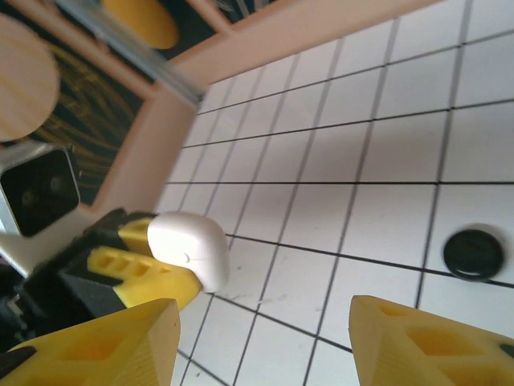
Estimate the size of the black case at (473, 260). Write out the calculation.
Physical size ≈ 4.8 cm
Edges: (473, 228), (473, 281)
Apparent size = 281 − 228 = 53 px
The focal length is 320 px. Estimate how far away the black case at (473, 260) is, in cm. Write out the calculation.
Distance from the camera = focal length × physical size ÷ apparent size = 320 × 4.8 ÷ 53 = 29.0 cm
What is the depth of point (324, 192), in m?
0.454
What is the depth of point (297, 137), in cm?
54.1
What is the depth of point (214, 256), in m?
0.156
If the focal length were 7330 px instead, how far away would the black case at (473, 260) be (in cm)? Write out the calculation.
Distance from the camera = focal length × physical size ÷ apparent size = 7330 × 4.8 ÷ 53 = 663.8 cm
